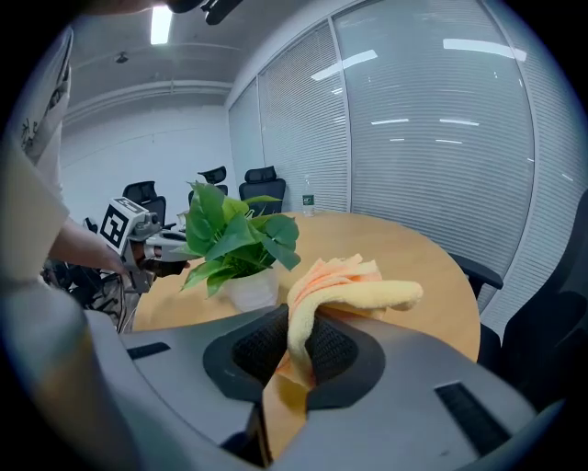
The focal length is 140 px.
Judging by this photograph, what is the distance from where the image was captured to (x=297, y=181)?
127.6cm

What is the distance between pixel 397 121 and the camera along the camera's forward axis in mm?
544

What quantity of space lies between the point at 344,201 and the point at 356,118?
58.6cm

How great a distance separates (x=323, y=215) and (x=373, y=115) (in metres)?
0.70

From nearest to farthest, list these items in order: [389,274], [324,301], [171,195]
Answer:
[324,301], [389,274], [171,195]

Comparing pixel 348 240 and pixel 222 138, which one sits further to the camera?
pixel 222 138

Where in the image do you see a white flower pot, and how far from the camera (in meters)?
(250, 289), 0.181 meters

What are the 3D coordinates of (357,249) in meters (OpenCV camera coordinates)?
(0.183, 0.046, 0.394)

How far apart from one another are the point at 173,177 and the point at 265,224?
274.3cm

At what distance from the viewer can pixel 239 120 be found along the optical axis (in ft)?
5.61

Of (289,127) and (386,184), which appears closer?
(386,184)

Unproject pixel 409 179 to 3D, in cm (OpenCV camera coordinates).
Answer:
(62.6, -30.4, 61.9)

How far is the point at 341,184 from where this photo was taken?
962 millimetres

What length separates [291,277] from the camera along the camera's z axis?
30.4cm

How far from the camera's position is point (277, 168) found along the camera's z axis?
4.676 feet

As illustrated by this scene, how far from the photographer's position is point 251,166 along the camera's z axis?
181.0 cm

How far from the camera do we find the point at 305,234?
54.7 centimetres

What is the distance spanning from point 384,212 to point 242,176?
2136 mm
